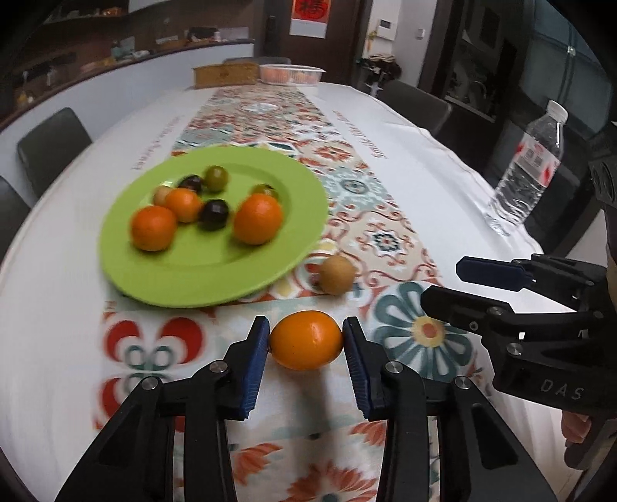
| width (the brown round fruit seen at (x=337, y=276)) | 2.6 cm |
| estimated 3D distance, the green plate seen at (x=161, y=277) to the orange fruit seen at (x=305, y=340) | 11.1 cm |
| the wicker box seen at (x=225, y=74) ↔ the brown round fruit seen at (x=337, y=276) distance | 94.4 cm |
| more distant of the wicker box seen at (x=225, y=74) / the green plate seen at (x=161, y=277) | The wicker box |
